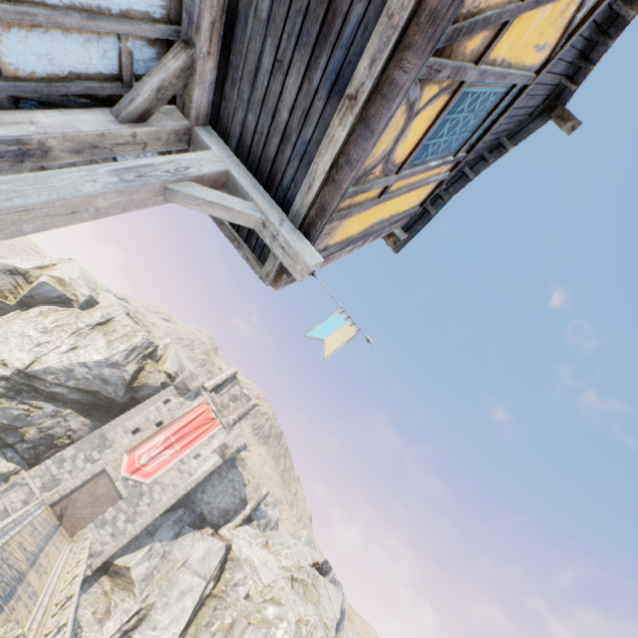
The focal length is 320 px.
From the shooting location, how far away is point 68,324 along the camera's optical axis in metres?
29.9

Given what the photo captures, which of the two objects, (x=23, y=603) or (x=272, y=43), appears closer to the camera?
(x=272, y=43)

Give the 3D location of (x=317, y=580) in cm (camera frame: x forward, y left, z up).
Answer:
(3222, 15, -2643)

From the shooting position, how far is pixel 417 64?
6.02ft

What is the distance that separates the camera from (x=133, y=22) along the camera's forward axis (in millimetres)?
2428

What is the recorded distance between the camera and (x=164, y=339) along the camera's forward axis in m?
37.2

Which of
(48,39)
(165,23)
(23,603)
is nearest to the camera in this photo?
(48,39)

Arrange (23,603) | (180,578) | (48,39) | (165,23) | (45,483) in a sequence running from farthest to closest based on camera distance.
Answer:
(180,578), (45,483), (23,603), (165,23), (48,39)

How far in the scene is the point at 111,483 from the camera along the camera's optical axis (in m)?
26.7

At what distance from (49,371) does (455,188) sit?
108ft

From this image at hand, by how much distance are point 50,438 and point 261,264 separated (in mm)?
33243

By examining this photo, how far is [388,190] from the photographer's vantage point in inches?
134

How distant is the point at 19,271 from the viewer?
31375mm

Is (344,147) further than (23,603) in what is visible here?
No

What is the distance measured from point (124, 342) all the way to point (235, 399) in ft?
46.5

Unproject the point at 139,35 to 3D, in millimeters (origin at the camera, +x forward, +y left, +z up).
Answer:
(2498, 1409, 2221)

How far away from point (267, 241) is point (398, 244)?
3.46m

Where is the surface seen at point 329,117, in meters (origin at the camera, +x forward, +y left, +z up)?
(2.29, -0.08, 1.45)

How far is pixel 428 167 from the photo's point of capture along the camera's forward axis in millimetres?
3656

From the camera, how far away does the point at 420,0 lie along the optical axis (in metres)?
1.66

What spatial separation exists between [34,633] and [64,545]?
12867 mm

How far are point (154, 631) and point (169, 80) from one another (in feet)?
111

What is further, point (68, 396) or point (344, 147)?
point (68, 396)
